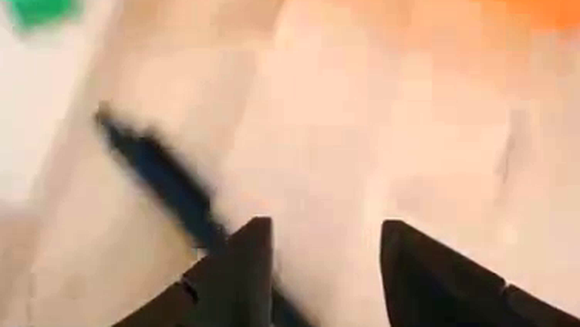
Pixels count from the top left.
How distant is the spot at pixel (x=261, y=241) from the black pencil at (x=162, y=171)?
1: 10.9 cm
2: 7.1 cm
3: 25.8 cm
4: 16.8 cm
2
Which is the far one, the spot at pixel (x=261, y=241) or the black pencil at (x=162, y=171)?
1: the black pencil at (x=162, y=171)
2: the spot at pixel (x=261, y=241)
1
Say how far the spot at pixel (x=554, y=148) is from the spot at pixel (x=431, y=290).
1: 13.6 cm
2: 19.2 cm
1
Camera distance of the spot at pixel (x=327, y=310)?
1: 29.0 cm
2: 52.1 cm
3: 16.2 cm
3
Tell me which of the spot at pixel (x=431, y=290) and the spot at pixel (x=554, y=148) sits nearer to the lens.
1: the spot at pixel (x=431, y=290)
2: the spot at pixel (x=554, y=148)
1
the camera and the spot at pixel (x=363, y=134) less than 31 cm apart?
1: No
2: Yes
2
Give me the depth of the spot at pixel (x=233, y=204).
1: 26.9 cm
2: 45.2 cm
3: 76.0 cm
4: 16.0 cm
4
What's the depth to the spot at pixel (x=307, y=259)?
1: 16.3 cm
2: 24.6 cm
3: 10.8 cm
1
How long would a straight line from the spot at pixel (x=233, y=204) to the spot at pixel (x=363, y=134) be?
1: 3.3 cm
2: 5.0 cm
2
